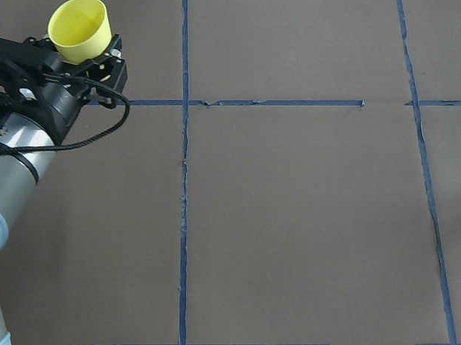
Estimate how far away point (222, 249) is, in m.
0.810
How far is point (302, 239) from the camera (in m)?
0.818
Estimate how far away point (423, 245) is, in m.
0.816
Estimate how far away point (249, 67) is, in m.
0.925
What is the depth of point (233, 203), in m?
0.833
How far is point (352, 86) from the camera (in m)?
0.908
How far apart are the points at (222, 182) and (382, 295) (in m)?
0.300
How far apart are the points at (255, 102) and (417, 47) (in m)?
0.318
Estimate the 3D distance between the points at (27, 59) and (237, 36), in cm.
52.7
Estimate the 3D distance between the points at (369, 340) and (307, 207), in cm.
21.5
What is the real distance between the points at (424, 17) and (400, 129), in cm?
24.2
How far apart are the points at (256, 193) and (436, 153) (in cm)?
30.8
